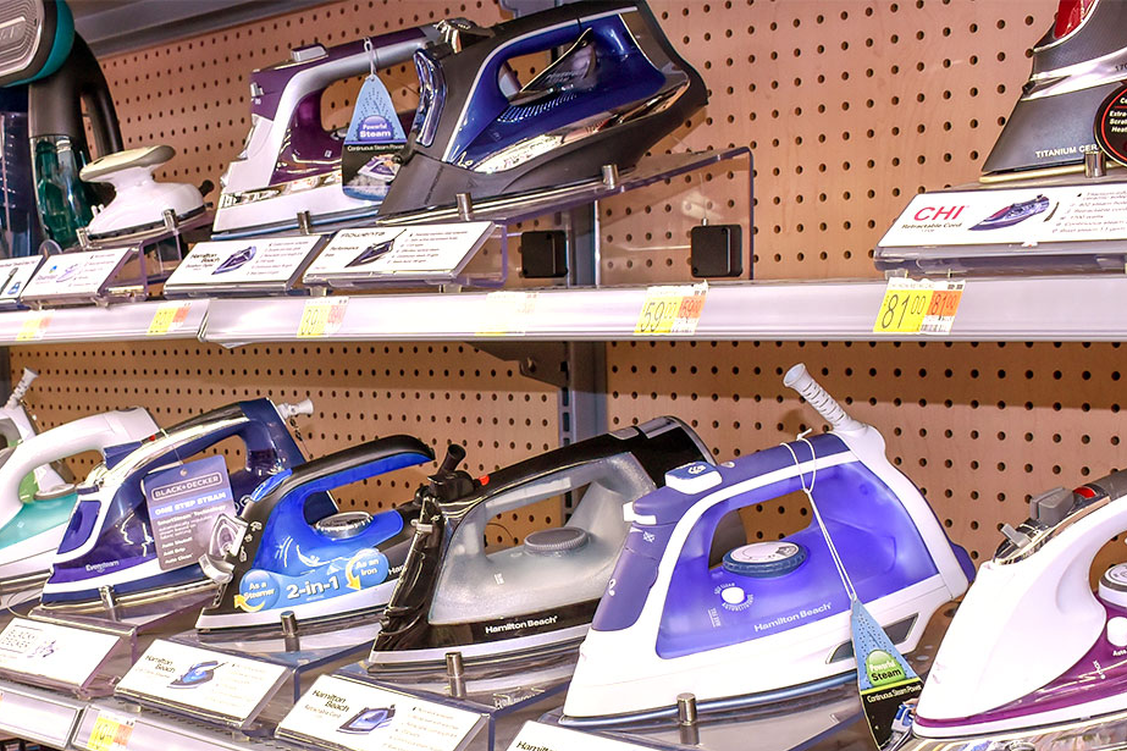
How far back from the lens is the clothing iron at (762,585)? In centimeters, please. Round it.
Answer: Approximately 142 cm
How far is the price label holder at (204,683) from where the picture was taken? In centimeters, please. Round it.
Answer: Approximately 161 cm
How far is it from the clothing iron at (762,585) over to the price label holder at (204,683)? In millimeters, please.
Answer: Approximately 427 mm
